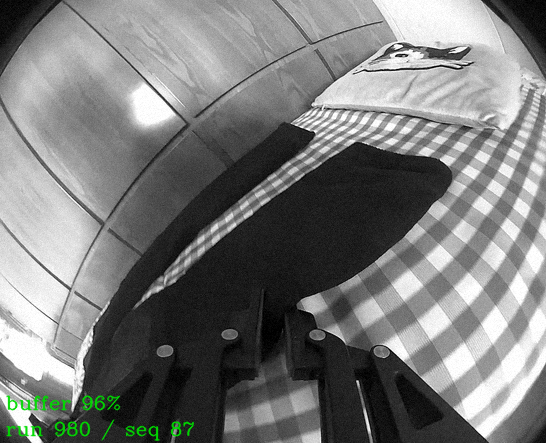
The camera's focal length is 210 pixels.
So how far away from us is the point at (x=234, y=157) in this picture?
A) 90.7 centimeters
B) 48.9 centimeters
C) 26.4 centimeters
B
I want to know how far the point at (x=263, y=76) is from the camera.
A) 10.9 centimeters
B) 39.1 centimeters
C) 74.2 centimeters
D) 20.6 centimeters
B
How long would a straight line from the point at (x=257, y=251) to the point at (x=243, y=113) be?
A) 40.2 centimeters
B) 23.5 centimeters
A
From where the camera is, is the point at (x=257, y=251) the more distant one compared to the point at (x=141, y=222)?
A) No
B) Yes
A
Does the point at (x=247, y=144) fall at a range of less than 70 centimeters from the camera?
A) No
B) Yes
B
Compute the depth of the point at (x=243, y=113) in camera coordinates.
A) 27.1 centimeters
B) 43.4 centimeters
B
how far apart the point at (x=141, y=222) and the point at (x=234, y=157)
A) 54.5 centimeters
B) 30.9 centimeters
B
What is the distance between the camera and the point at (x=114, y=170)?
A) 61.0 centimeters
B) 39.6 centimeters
B
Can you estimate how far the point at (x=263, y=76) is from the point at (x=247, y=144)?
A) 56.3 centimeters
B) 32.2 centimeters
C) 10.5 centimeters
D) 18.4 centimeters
D
